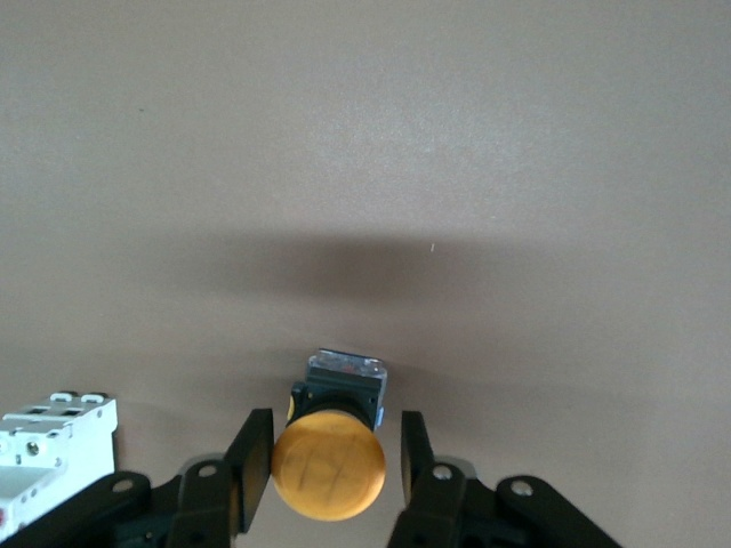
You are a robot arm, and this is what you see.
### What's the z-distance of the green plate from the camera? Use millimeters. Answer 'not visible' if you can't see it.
not visible

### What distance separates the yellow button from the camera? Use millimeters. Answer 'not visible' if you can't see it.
about 137 mm

